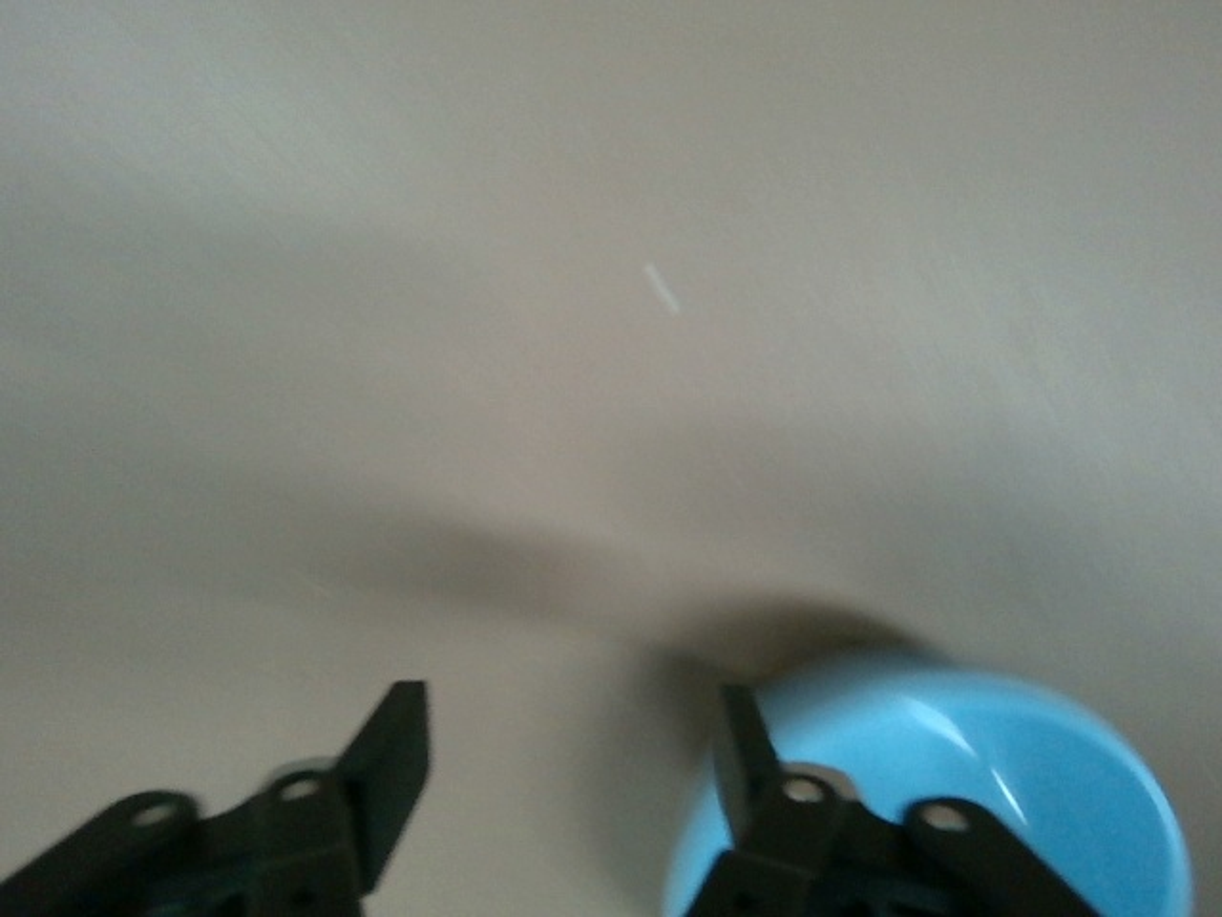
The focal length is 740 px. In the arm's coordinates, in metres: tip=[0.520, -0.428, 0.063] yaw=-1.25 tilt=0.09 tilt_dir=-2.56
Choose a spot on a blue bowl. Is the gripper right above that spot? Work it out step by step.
Blue bowl: pixel (913, 726)
Spot straight below the gripper: (578, 629)
Gap right in the picture: about 0.102 m
Gap up in the picture: about -0.030 m
Picture right, in the arm's axes = (cos(yaw), sin(yaw)) = (cos(-1.25), sin(-1.25)) = (0.315, -0.949)
Picture up, in the arm's axes = (-sin(yaw), cos(yaw)) = (0.949, 0.315)
Move = gap right * picture right + gap up * picture up = 0.102 * (0.315, -0.949) + (-0.030) * (0.949, 0.315) = (0.004, -0.106) m
Goal = tip + move = (0.520, -0.428) + (0.004, -0.106) = (0.524, -0.534) m
Distance to move = sqrt(0.004^2 + (-0.106)^2) = 0.106 m
Lined up (within 0.02 m)? 0.106 >= 0.02, so no
